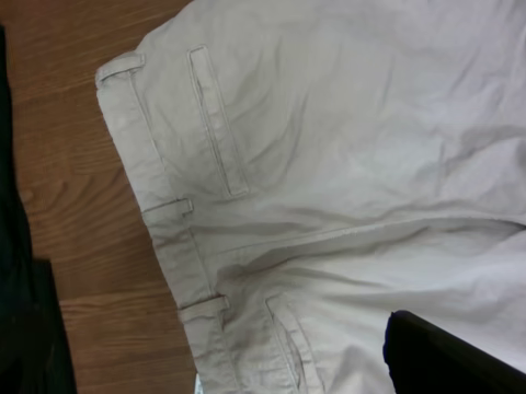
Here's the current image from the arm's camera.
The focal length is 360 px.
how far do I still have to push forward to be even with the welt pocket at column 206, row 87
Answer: 28.7 cm
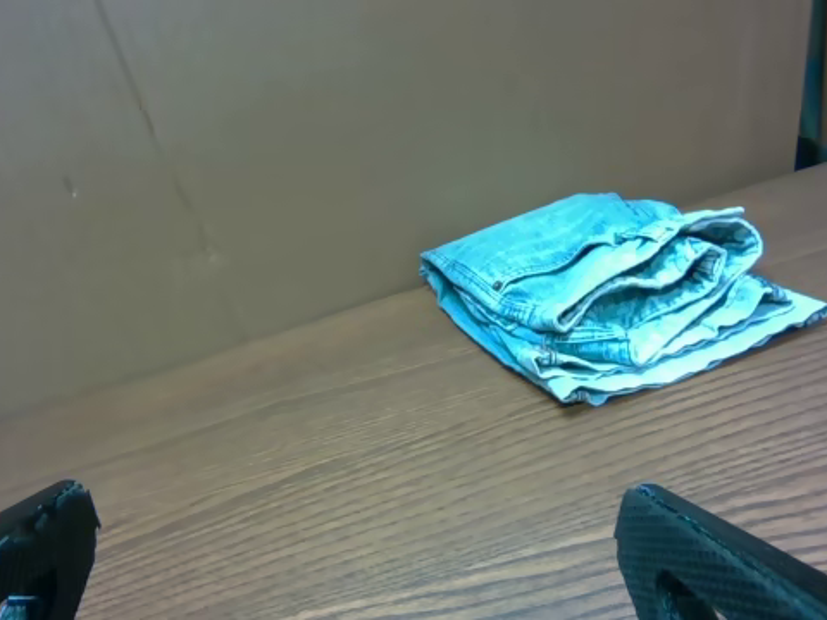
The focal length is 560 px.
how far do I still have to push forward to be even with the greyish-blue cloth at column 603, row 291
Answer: 30.2 cm
